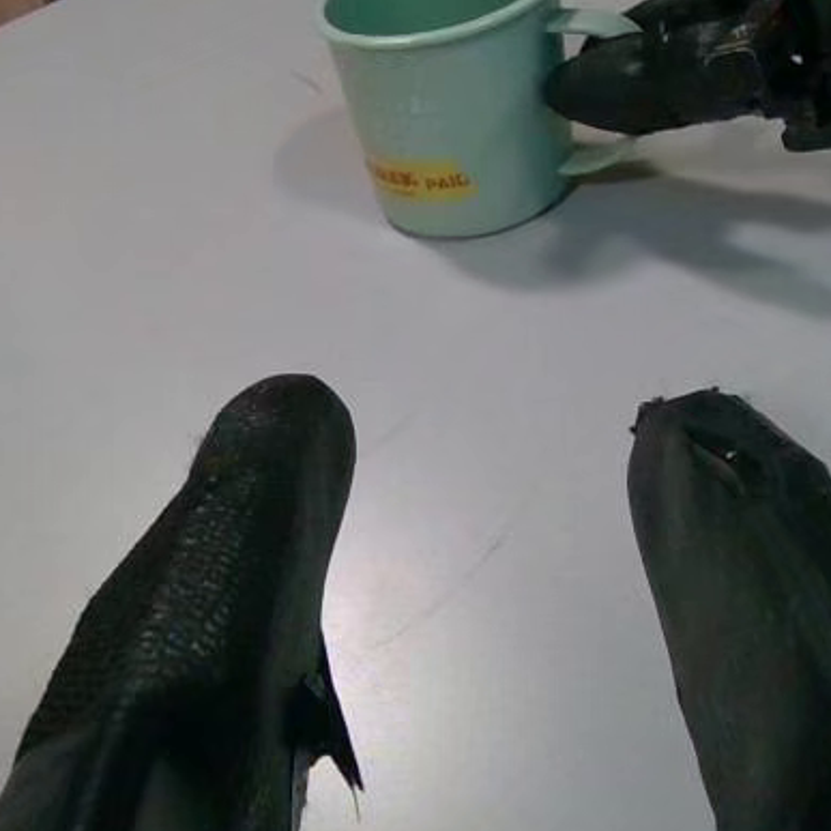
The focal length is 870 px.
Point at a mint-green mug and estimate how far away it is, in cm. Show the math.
Position in the image: (445, 59)
Opposite edges: (353, 121), (636, 27)
Size in the image = sqrt((636 - 353)^2 + (121 - 27)^2) = 298 px
True size ≈ 9.9 cm
Distance from the camera = focal length * true size / size in the image = 870 * 9.9 / 298 = 28.9 cm
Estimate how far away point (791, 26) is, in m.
0.217
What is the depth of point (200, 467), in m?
0.080
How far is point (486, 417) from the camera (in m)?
0.264
